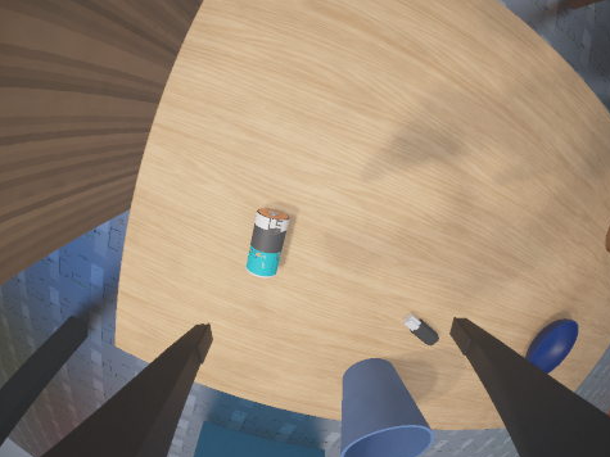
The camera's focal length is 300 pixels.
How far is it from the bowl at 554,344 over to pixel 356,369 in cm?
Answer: Close to 31.3 centimeters.
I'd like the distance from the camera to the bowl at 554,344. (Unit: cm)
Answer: Approximately 30.8 centimeters.
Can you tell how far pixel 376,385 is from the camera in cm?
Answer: Maybe 25.1 centimeters.
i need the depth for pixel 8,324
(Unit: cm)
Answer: Somewhere near 111.6 centimeters.
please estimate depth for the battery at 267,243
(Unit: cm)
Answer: The battery at 267,243 sits about 22.4 centimeters away.
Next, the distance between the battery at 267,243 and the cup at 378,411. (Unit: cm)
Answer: I get 17.2 centimeters.
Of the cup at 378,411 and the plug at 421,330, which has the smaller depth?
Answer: Pretty sure it's the cup.
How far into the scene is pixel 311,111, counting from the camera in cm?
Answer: 21.9 centimeters or so.
